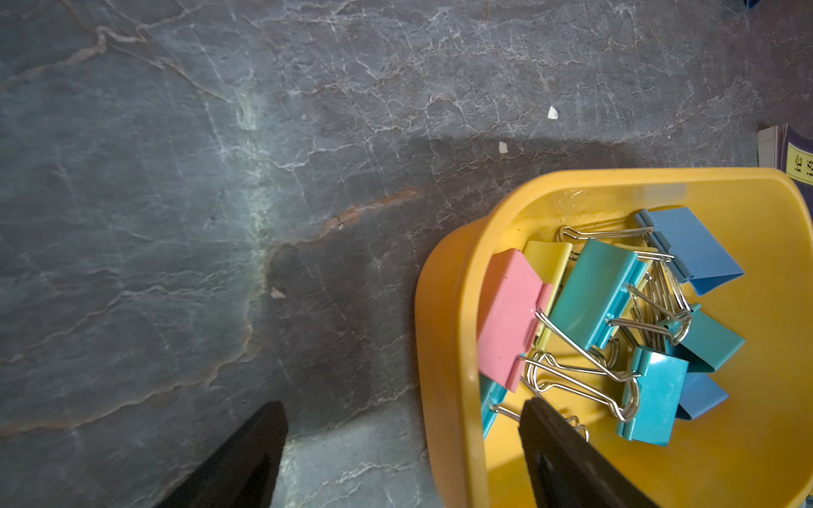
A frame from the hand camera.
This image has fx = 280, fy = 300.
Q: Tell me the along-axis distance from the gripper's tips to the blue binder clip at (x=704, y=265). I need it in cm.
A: about 8.2 centimetres
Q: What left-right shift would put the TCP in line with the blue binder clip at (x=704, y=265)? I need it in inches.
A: right: 6.9 inches
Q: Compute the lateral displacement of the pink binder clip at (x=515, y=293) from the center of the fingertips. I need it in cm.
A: right: 5.0 centimetres
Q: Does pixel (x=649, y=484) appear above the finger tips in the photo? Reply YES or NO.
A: NO
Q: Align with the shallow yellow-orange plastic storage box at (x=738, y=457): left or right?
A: right
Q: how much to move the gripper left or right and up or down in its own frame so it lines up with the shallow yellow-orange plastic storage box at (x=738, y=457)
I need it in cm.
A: right: 19.9 centimetres; down: 9.1 centimetres
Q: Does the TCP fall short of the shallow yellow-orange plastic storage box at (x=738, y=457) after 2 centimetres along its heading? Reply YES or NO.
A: YES
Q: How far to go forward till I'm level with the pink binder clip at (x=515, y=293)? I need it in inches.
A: about 1.8 inches
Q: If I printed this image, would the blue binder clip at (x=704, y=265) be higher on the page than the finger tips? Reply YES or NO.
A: YES
